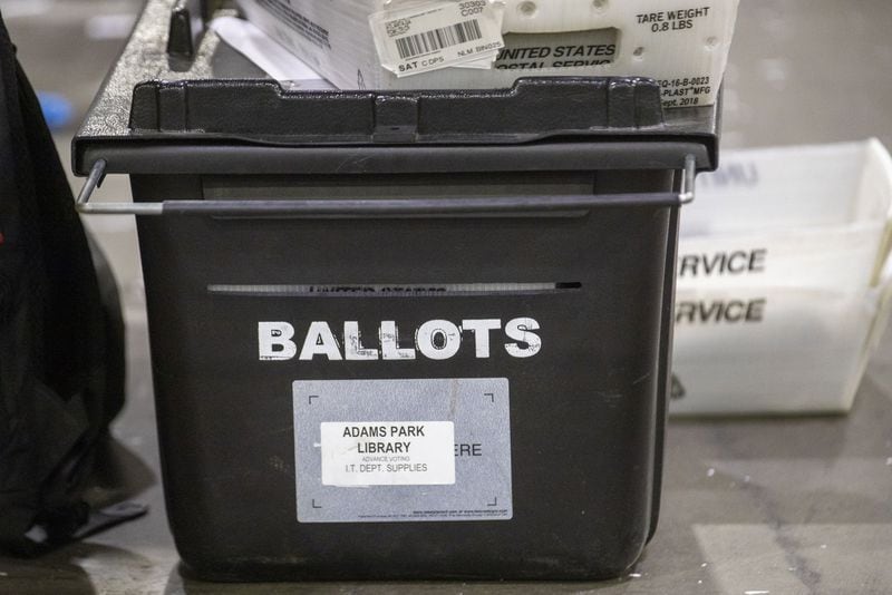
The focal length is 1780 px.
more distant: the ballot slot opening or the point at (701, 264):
the point at (701, 264)
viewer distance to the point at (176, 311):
4.6 ft
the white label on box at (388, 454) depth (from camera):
4.7 ft
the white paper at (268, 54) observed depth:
4.8 ft
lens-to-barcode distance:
4.3 ft
